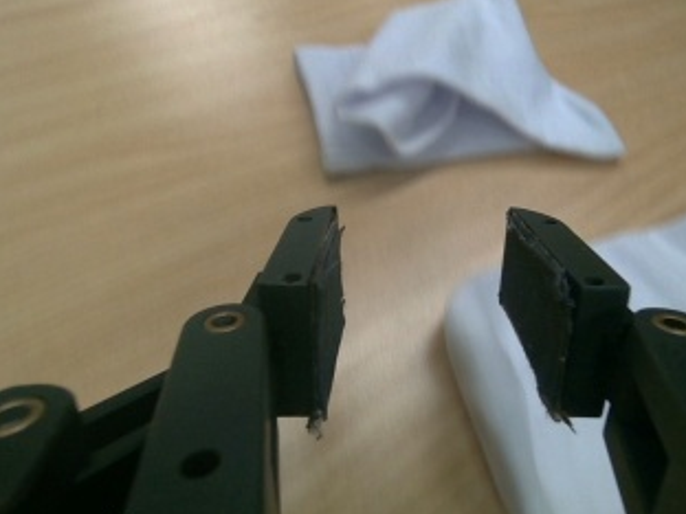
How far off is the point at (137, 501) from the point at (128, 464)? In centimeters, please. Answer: roughly 1.7 cm
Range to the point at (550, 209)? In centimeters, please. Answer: roughly 18.4 cm
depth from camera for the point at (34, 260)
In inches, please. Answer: roughly 6.6 in
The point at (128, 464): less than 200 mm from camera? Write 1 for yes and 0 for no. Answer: 1
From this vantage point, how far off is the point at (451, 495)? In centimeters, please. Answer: roughly 13.4 cm
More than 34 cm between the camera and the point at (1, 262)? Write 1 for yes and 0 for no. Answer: 0
